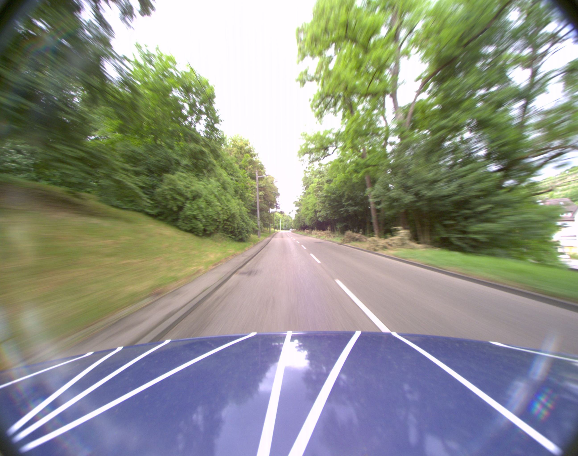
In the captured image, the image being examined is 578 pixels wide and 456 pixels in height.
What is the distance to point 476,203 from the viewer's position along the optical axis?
940 cm

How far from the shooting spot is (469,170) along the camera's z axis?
402 inches

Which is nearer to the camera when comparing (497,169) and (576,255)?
(497,169)

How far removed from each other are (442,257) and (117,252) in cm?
1176

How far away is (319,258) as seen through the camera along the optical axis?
10.8m

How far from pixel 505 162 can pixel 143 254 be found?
55.6ft

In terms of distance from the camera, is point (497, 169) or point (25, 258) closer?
point (25, 258)

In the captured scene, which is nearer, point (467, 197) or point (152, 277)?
point (152, 277)

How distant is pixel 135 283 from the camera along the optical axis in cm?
511

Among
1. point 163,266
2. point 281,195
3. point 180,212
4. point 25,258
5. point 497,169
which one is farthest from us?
point 281,195

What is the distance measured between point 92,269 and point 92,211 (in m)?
6.98

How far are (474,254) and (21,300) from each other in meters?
15.5

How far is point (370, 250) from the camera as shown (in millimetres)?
11687

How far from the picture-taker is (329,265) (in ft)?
28.9

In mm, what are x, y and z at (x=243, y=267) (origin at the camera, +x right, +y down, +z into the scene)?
(-2007, 1610, 8687)

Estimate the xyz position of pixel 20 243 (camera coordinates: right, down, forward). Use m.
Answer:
(-6.70, 0.34, 5.04)

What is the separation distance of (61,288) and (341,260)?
30.2 feet

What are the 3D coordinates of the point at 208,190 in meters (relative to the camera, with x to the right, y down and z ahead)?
(-5.80, -2.80, 14.47)

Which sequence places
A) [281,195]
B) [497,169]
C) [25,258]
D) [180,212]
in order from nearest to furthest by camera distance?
[25,258] < [497,169] < [180,212] < [281,195]

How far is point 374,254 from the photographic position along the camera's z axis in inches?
427

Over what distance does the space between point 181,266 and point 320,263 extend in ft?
18.7

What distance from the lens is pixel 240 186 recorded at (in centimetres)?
2067

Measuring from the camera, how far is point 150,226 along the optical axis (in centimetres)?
1162
